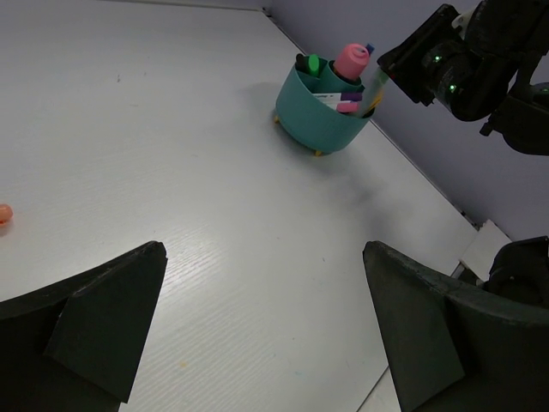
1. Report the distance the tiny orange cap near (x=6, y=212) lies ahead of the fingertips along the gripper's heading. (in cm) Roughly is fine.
10 cm
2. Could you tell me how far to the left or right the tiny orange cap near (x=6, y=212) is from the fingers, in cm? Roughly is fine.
left by 23 cm
